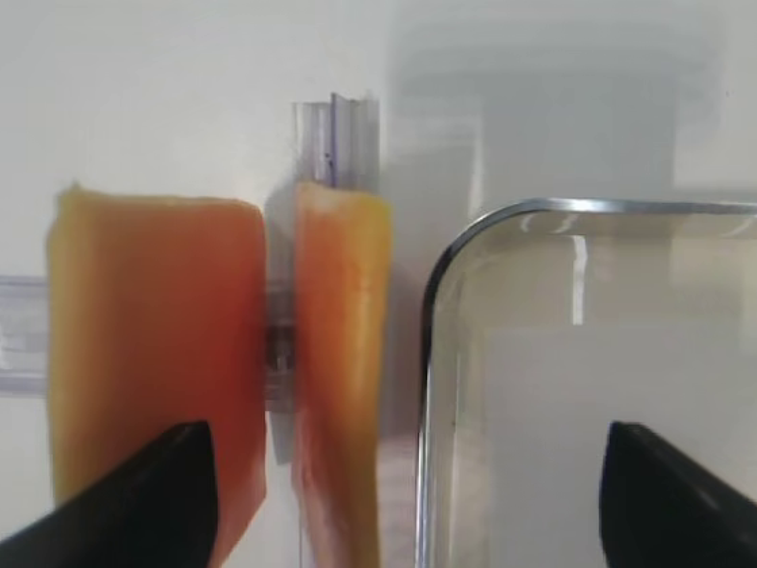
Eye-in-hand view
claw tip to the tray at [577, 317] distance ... 89 mm
